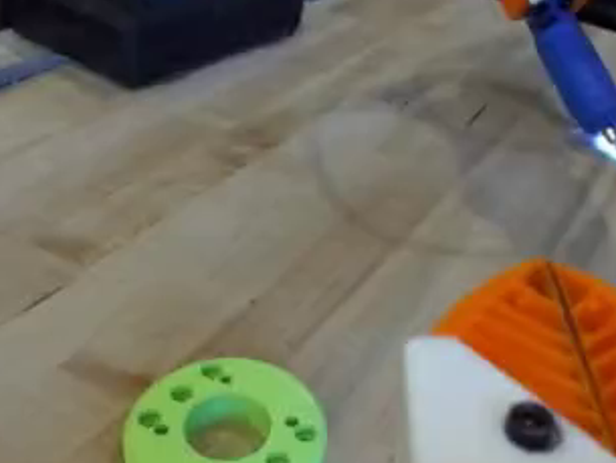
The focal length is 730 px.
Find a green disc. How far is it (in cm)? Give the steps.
Pixel: (225, 427)
Opposite edges: (124, 447), (324, 447)
Span in pixels = 324 − 124 = 200 px
Actual span ≈ 8.5 cm
Distance = focal length × actual span ÷ span in pixels = 730 × 8.5 ÷ 200 = 31.0 cm
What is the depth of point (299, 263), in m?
0.460
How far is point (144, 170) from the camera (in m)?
0.524
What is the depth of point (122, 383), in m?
0.366
